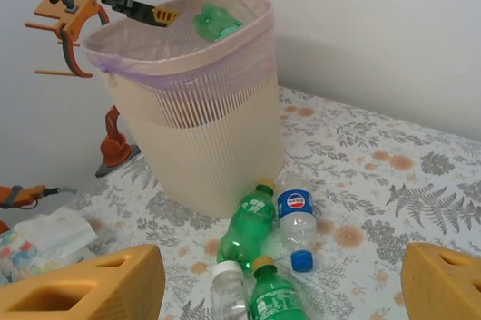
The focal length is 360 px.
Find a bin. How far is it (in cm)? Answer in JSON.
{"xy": [198, 124], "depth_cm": 48.0}
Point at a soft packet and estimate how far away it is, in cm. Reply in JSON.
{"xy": [34, 237], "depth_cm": 54.2}
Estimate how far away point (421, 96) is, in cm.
76.3
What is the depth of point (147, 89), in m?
0.45
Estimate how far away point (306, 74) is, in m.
0.95
